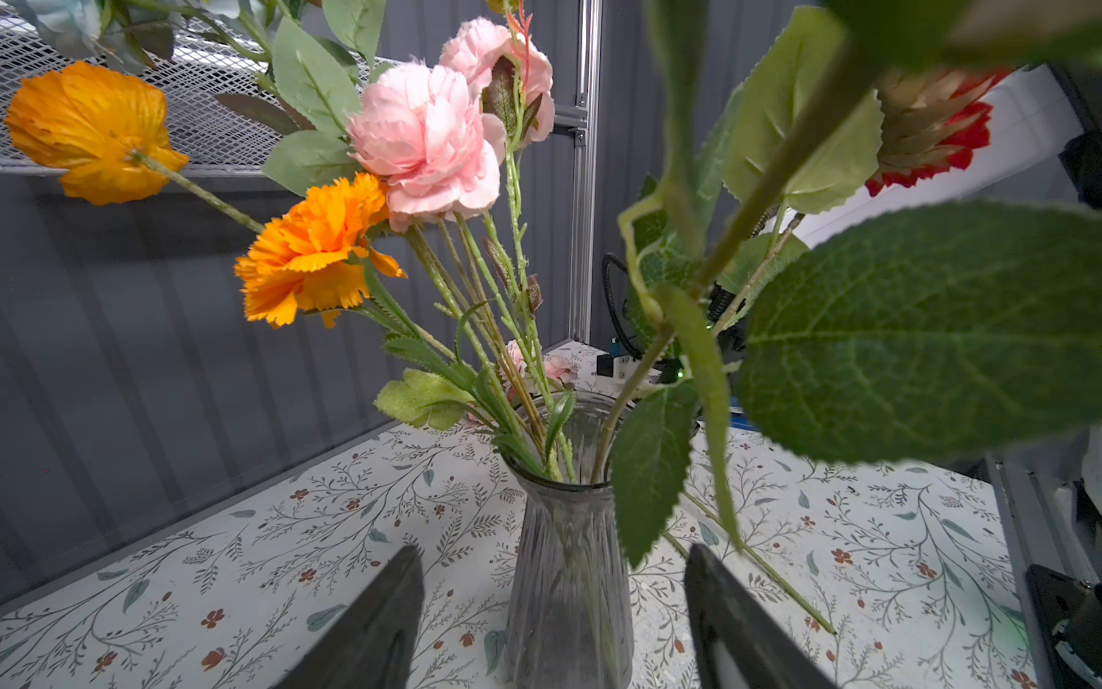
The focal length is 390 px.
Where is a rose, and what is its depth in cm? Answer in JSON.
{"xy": [426, 139], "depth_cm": 16.2}
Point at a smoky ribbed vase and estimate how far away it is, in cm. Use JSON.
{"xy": [568, 637], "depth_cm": 25.5}
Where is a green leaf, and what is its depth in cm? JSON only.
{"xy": [782, 82], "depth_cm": 18.2}
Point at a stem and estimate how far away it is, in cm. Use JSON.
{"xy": [143, 159], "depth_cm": 18.8}
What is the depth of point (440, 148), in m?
0.165
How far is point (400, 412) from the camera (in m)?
0.218
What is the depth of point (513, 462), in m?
0.224
